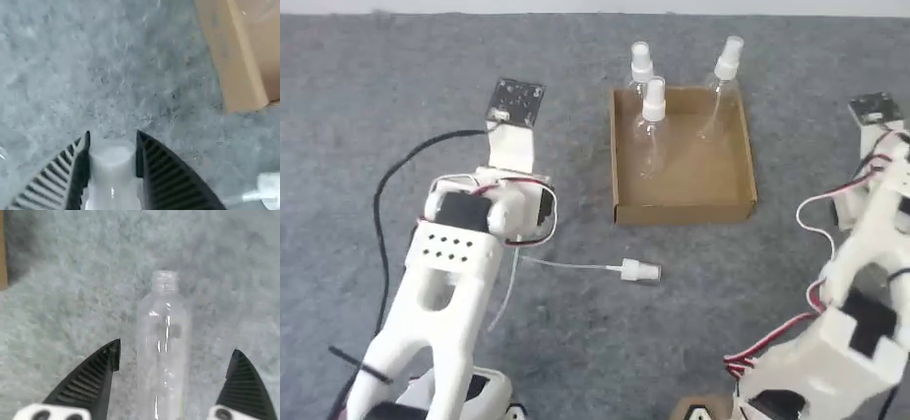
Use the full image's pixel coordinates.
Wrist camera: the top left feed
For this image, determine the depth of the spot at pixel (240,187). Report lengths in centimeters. 20.8cm
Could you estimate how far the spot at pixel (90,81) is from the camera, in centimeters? 21.6cm
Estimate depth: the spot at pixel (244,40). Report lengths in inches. 6.7in
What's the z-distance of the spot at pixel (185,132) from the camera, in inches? 8.4in
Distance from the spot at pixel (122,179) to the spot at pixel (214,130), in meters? 0.110m
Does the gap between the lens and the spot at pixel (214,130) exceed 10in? No
